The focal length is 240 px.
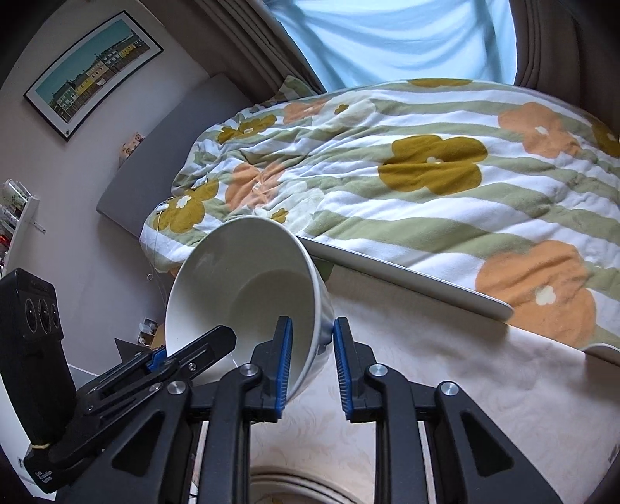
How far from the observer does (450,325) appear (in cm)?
17.6

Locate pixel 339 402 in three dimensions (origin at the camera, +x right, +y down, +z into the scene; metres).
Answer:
(0.026, 0.128, 0.194)

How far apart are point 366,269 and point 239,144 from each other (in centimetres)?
87.9

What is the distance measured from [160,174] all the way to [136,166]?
132mm

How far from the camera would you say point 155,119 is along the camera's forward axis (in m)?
0.867

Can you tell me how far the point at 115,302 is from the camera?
3.016ft

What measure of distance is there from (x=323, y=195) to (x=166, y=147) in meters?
0.893

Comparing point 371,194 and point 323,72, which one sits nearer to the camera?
point 371,194

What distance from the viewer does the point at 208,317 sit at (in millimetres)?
156

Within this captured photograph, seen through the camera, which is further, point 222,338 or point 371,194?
point 371,194

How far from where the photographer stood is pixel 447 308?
181 millimetres

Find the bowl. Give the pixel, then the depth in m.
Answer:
(248, 287), 0.166 m

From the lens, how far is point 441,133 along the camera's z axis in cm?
49.8

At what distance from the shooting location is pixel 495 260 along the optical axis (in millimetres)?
324

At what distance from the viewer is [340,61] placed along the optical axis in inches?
36.42

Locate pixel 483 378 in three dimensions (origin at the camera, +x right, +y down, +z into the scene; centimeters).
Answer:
(14.3, 9.5, 14.2)

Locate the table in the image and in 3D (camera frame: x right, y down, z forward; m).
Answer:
[494,384], at (0.153, 0.100, 0.134)

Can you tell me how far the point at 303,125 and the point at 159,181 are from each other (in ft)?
2.351

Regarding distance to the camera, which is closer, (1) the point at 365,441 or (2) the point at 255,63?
(1) the point at 365,441
